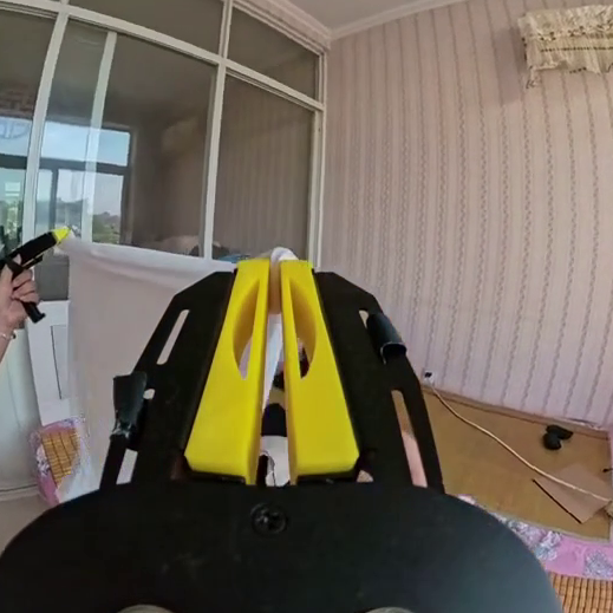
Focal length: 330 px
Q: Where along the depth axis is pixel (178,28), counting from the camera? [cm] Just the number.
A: 127.3
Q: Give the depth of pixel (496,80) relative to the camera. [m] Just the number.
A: 1.388
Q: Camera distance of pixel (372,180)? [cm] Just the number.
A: 202.8
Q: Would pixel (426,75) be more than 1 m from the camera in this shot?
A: Yes.
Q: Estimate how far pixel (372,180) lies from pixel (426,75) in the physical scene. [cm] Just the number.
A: 76.5
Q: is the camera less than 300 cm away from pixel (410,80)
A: Yes.
